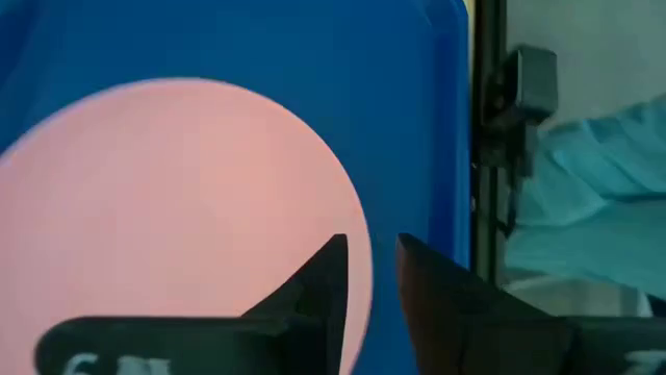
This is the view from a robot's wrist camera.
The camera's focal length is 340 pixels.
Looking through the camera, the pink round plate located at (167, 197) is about 22 cm away.
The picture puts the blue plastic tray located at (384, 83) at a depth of 26 cm.
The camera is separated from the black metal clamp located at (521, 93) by 21 cm.
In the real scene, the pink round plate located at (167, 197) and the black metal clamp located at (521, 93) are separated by 24 cm, point to point.
